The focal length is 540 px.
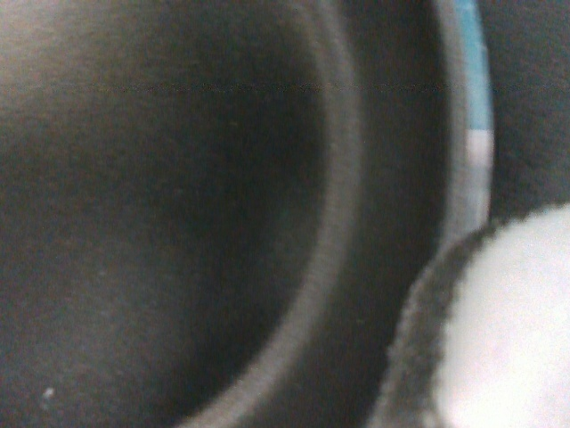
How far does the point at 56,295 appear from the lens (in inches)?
5.83

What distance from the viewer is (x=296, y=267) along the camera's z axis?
0.14m

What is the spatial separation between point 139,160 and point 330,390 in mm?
78

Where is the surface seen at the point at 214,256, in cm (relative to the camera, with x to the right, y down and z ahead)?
(-2.0, 1.1, 14.7)

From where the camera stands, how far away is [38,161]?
0.15 m

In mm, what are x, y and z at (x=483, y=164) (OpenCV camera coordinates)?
(41, -10, 113)

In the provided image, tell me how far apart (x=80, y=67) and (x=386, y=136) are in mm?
84

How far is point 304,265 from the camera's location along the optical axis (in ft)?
0.47

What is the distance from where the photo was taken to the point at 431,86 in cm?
11.9

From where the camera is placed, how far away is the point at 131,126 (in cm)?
14.7

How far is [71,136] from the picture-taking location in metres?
0.15

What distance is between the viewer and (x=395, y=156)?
129mm

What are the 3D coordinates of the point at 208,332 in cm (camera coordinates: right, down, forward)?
(-2.1, 3.2, 14.7)

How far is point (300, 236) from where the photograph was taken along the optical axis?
145 millimetres

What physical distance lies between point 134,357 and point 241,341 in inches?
1.17

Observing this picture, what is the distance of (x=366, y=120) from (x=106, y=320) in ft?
0.29

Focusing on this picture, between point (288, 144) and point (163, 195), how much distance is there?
0.120 ft
